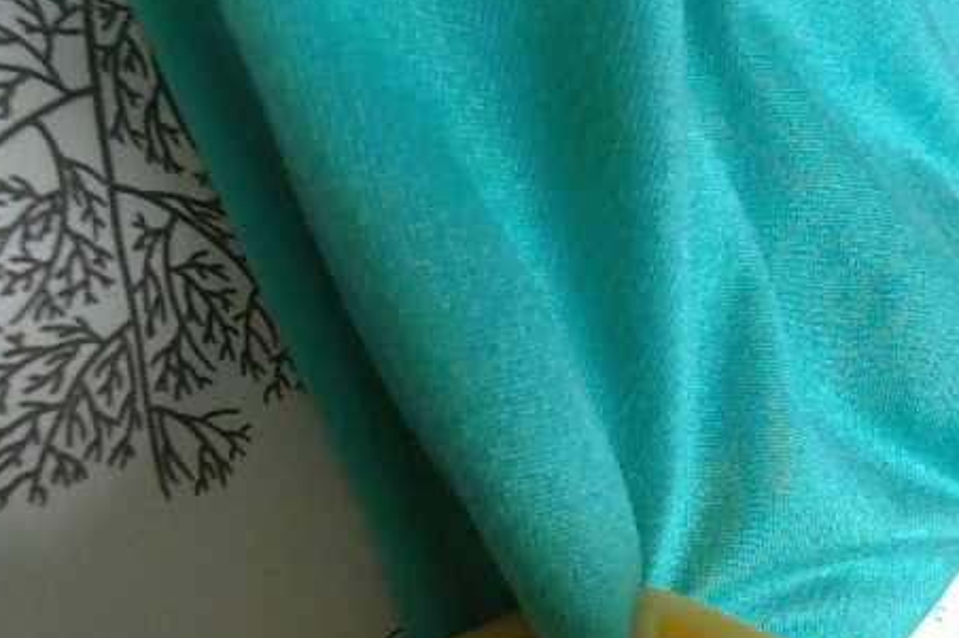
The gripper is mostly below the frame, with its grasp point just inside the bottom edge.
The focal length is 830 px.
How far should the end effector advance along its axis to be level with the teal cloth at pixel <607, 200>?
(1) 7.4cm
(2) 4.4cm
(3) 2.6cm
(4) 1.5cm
4
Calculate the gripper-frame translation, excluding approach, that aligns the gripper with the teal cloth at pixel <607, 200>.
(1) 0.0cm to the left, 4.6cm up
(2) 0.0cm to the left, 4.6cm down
1
